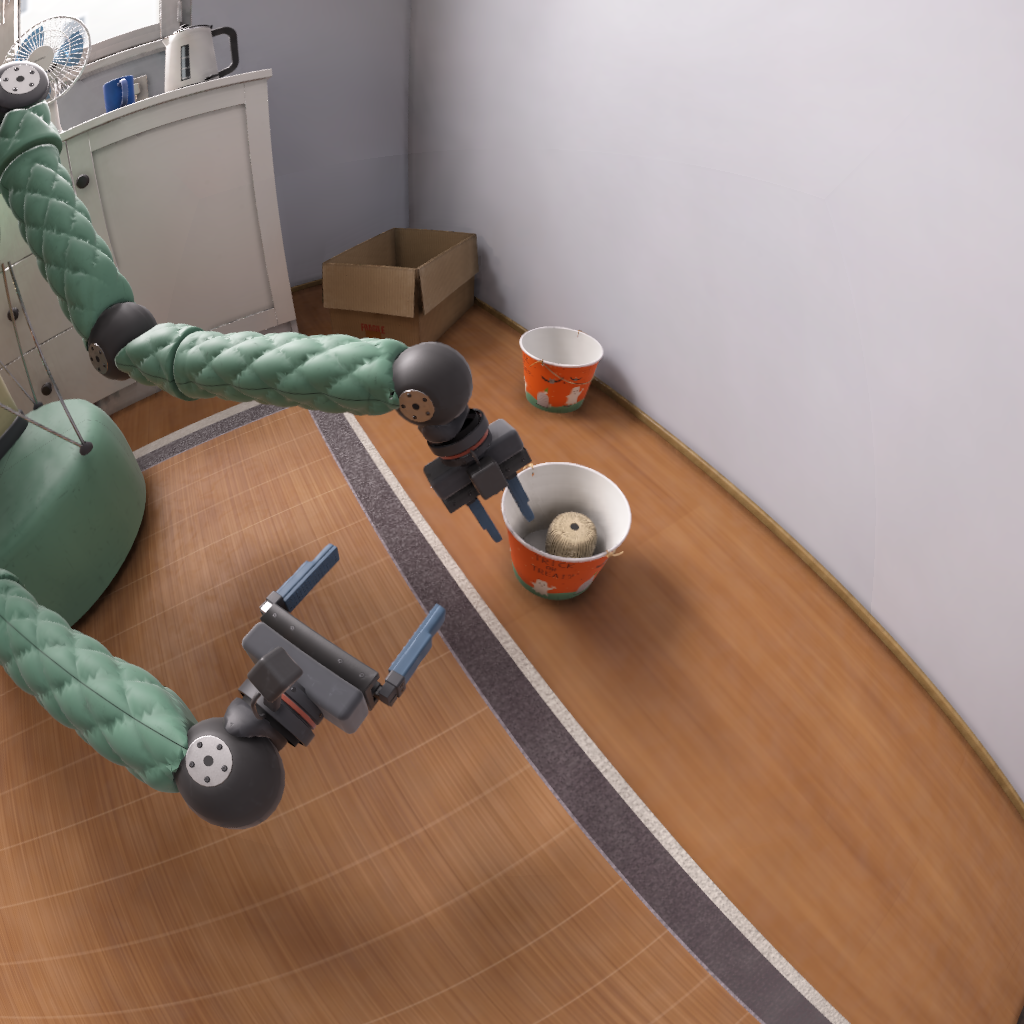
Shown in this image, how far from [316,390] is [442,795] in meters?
0.48

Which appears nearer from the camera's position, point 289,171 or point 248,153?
point 248,153

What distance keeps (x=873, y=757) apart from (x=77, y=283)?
1364mm

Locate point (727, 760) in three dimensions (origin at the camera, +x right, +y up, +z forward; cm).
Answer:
(29.4, -33.9, 52.1)

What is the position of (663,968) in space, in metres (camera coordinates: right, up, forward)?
(0.178, -0.535, 0.332)

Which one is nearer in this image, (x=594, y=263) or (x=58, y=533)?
(x=58, y=533)

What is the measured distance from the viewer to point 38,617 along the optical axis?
0.848ft

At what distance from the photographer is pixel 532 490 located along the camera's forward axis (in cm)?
70.1

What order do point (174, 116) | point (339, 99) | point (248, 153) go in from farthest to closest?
point (339, 99) → point (248, 153) → point (174, 116)

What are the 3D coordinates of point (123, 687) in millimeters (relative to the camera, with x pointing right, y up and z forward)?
(-299, -135, 249)

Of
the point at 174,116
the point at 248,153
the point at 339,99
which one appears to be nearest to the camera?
the point at 174,116

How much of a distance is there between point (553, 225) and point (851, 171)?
703 mm

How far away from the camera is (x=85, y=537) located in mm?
531

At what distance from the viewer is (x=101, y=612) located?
57.3 cm

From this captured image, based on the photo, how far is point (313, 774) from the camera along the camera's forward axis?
0.48 metres

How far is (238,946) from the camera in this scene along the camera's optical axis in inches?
11.97

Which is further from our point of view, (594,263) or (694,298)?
(594,263)

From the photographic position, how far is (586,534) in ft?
2.20

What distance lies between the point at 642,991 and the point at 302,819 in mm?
461

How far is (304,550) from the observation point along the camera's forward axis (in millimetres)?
706

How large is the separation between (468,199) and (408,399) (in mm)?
1114

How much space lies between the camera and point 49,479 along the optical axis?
1.578 feet

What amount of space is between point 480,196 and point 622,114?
22.75 inches
